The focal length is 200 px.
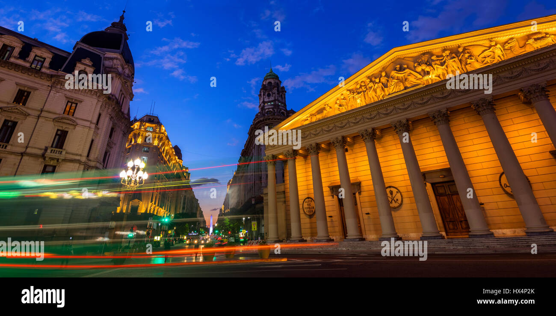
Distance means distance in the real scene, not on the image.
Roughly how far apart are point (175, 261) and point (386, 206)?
16286 mm

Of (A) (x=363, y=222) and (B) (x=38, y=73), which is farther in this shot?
(B) (x=38, y=73)

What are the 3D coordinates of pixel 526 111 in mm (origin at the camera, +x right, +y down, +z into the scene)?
(18976, -3541, 15492)

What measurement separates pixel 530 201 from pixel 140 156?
7476 centimetres

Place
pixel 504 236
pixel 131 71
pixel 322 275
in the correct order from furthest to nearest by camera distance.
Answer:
pixel 131 71 > pixel 504 236 > pixel 322 275

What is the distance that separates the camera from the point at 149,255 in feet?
60.3

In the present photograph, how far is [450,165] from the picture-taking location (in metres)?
15.3

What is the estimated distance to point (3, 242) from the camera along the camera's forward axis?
1772 cm

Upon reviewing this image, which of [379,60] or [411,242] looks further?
[379,60]

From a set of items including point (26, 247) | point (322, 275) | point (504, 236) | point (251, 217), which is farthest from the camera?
point (251, 217)

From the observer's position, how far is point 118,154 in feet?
113

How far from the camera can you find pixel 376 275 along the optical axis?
5.34 meters

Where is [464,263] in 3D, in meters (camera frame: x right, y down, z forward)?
(6.75, 3.84, 7.36)

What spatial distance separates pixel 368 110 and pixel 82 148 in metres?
34.4

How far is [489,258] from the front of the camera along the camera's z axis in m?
9.05

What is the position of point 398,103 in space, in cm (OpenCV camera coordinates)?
(1092, -489, 1836)

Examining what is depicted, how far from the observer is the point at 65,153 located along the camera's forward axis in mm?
24656

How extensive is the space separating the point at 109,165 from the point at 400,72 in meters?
40.9

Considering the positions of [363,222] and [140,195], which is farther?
[140,195]

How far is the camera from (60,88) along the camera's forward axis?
26.7 m

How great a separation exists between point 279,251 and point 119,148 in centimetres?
3341

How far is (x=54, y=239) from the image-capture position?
59.0 feet

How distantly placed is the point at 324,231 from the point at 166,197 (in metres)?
68.3
